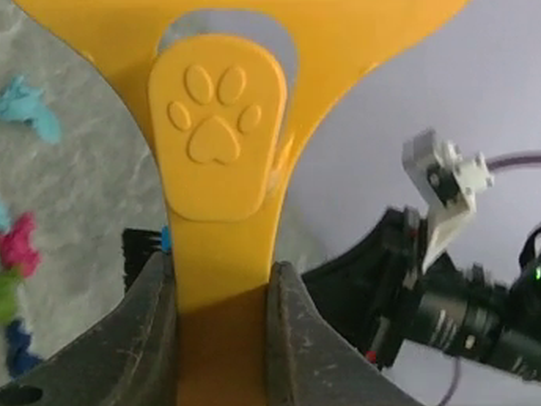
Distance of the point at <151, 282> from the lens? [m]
Around 0.123 m.
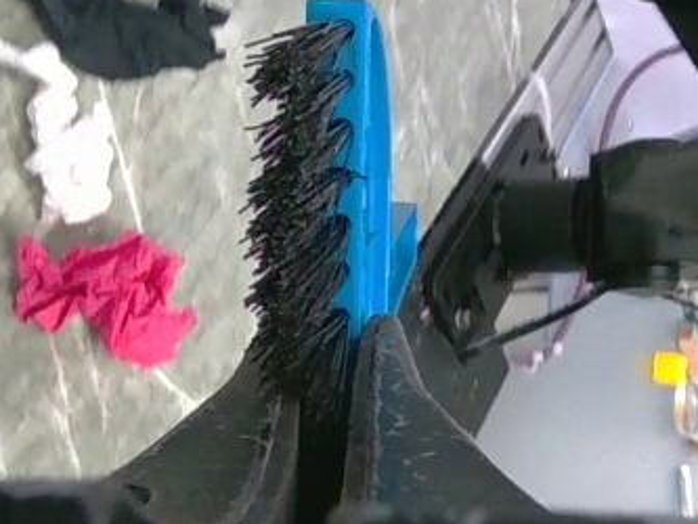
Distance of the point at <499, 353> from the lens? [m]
Around 0.601 m.
